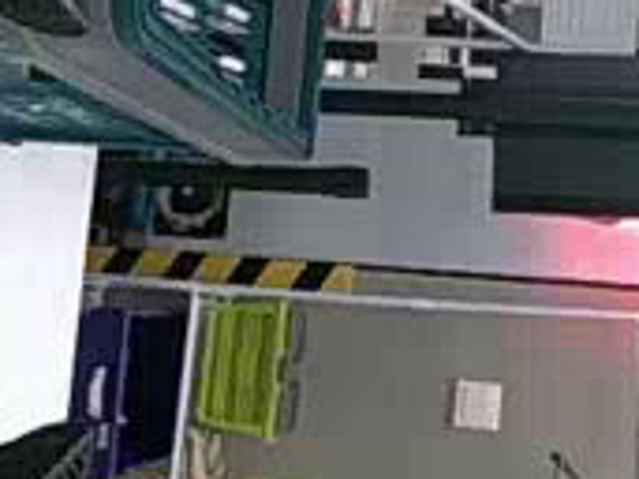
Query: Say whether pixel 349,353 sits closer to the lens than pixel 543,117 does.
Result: No.
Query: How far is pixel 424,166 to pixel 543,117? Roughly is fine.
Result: 0.9 meters.
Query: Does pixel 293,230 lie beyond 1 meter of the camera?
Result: Yes.
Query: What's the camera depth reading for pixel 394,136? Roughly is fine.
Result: 2.4 meters.
